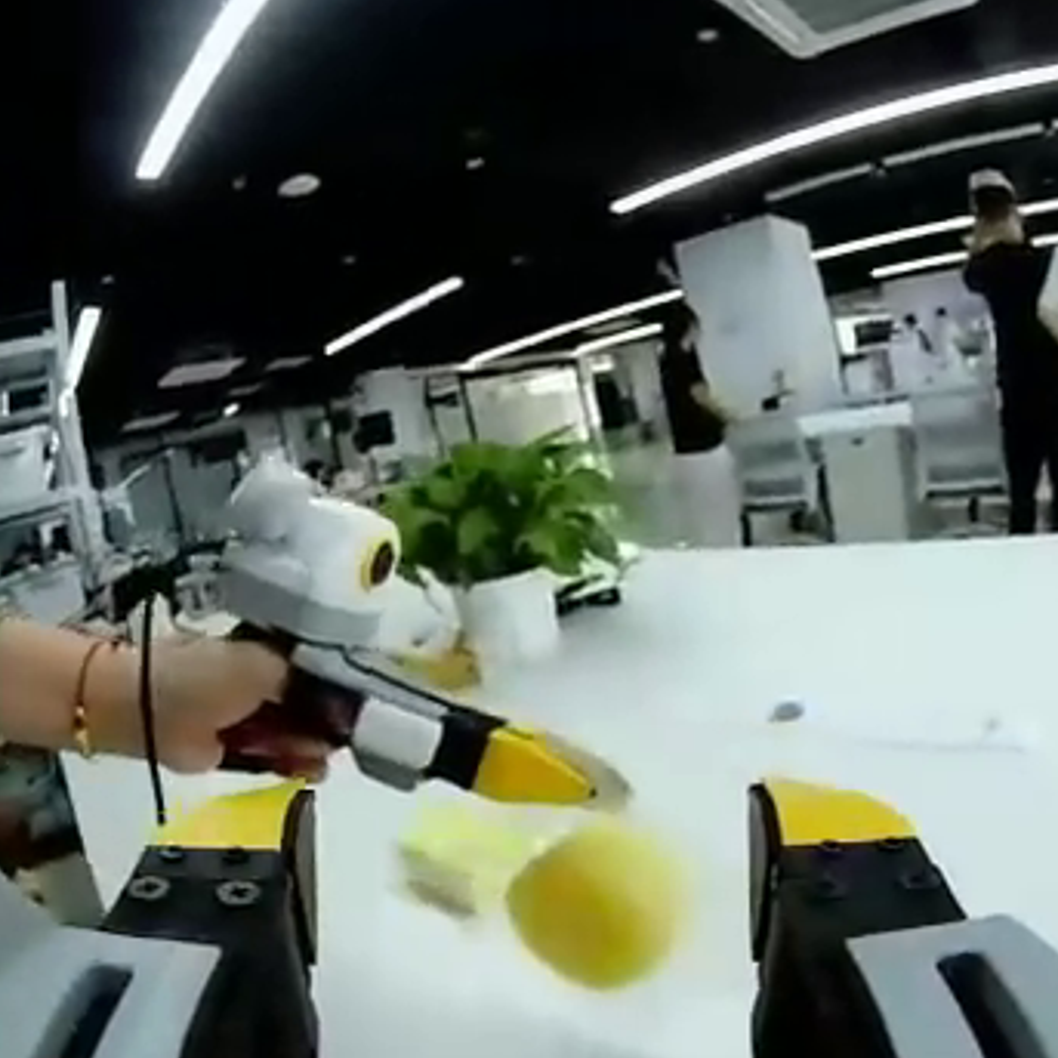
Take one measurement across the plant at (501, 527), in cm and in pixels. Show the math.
Real span: about 17.8 cm
Opposite edges: (492, 446), (507, 575)
Span in pixels = sqrt((507 - 492)^2 + (575 - 446)^2) = 130 px
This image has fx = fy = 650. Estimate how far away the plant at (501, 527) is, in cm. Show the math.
Distance = focal length * real span / span in pixels = 650 * 17.8 / 130 = 89.0 cm
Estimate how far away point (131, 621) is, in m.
1.226
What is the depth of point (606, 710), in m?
0.707
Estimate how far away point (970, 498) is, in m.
2.724
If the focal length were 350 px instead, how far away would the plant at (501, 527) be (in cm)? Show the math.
Distance = focal length * real span / span in pixels = 350 * 17.8 / 130 = 47.9 cm
